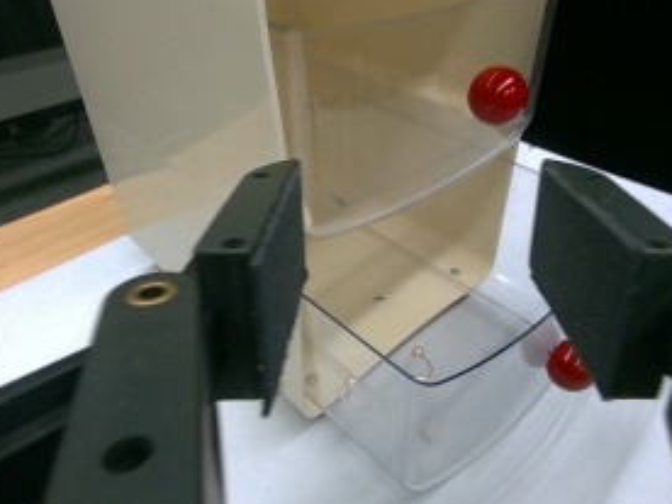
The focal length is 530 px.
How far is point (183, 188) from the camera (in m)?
0.192
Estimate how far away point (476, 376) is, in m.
0.145
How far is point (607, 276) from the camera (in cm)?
8.1
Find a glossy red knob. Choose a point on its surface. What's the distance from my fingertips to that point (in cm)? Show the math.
Where the fingertips would meet: pixel (430, 257), depth ≈ 11.2 cm
Glossy red knob: pixel (497, 91), depth ≈ 14.6 cm
Forward = object depth - fingertip depth = 14.6 - 11.2 = 3.4 cm
Right of the fingertips ≈ 2.2 cm
Down from the fingertips ≈ -4.4 cm
Total distance = √(forward² + right² + down²) = √(3.4² + 2.2² + (-4.4)²) = 6.0 cm
